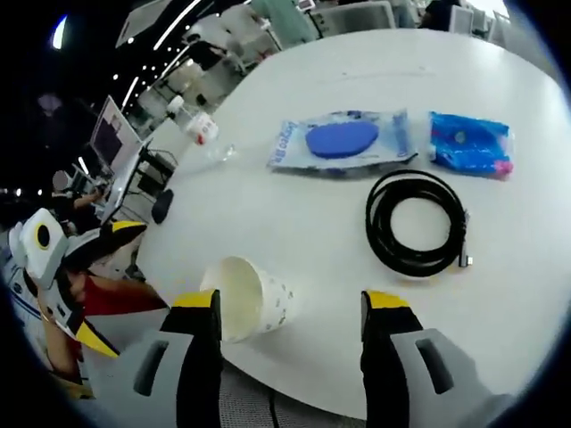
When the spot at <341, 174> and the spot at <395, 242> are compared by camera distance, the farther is the spot at <341, 174>.
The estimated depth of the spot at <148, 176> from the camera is 1411 millimeters.
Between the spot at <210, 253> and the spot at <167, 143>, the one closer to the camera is the spot at <210, 253>.
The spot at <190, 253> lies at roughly 295 millimeters from the camera.
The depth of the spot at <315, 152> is 250 millimeters.
